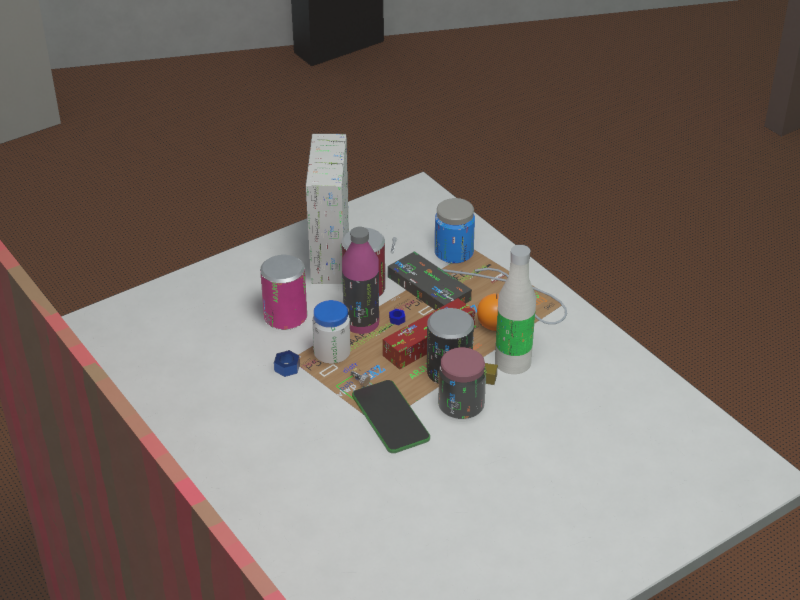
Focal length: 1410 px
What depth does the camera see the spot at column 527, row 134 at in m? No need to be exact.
4.5 m
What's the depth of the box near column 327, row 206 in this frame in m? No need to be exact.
2.4 m
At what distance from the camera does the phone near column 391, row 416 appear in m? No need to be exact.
2.2 m
